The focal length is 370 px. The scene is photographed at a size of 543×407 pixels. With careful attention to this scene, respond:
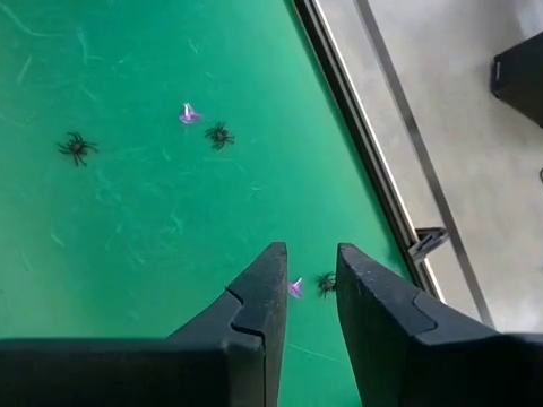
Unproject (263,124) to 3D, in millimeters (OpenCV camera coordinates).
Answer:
(-10, -94, 445)

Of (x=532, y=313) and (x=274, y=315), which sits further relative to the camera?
(x=532, y=313)

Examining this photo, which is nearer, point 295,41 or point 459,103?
point 295,41

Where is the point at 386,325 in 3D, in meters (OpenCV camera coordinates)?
(0.021, 0.023, 0.068)

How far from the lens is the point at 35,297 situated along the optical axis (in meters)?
0.325

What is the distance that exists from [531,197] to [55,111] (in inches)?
94.98

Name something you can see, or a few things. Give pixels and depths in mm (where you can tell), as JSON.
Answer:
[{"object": "purple trinket", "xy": [294, 287]}, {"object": "spider", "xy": [327, 282], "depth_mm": 451}]

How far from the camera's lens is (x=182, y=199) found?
0.391 meters

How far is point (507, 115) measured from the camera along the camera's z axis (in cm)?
207.9

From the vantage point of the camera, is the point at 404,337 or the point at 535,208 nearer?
the point at 404,337

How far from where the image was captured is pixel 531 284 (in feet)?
6.377

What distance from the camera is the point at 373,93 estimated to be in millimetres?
1665

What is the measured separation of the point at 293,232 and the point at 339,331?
0.136 m

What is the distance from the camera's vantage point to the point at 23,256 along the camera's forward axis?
12.82 inches

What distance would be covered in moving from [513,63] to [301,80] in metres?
2.055

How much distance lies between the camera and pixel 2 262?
0.319 metres

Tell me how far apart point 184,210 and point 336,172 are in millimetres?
203

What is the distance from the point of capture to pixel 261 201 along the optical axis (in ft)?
1.408
